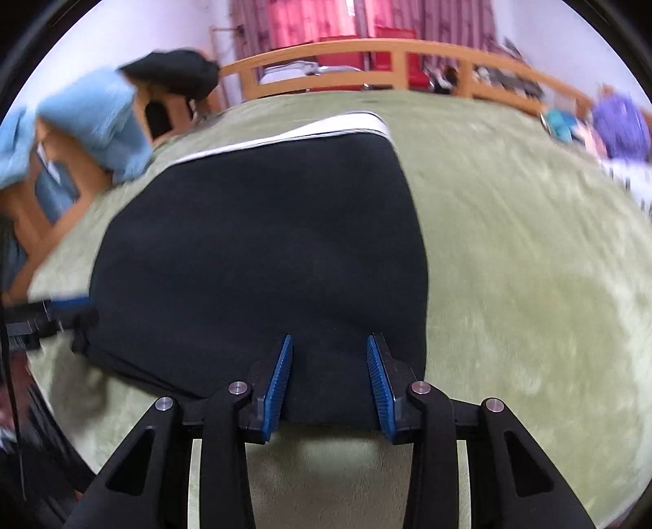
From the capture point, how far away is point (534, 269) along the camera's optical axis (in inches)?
6.98

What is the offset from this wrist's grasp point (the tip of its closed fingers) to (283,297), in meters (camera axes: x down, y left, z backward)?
(-0.025, 0.028, -0.014)

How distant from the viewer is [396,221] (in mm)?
161

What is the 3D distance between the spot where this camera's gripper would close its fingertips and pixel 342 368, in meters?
0.01

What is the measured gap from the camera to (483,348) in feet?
0.46

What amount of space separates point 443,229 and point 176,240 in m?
0.24

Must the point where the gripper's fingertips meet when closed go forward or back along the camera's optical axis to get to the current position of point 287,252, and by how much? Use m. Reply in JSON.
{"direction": "forward", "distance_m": 0.026}

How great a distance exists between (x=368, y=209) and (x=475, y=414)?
0.461 ft

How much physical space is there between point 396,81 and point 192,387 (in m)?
1.10

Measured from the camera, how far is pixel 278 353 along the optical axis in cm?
9.9

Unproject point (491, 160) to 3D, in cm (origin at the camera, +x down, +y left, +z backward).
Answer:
(-20.5, -28.3, -34.0)

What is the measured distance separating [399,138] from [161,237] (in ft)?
1.41

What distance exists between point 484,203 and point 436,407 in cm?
27.3

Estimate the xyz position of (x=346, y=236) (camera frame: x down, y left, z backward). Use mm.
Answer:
(-26, -11, -160)

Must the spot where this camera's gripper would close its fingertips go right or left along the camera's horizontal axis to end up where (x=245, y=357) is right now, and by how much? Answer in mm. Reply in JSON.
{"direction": "left", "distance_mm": 46}

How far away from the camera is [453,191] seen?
27.1 cm

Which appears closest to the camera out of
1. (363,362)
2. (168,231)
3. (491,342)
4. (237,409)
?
(237,409)

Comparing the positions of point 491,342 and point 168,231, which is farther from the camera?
point 168,231

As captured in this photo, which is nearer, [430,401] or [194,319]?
[430,401]

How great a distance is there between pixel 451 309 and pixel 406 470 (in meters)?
0.11

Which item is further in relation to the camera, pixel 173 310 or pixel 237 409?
pixel 173 310

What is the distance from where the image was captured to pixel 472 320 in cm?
15.6

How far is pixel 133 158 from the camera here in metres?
0.51

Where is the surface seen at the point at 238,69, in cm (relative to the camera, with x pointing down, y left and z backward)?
(-90.8, 40.0, -76.4)

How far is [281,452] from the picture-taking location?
11.5 cm

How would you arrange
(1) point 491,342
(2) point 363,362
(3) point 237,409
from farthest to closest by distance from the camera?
(1) point 491,342 → (2) point 363,362 → (3) point 237,409

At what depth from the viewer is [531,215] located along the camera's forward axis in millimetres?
231
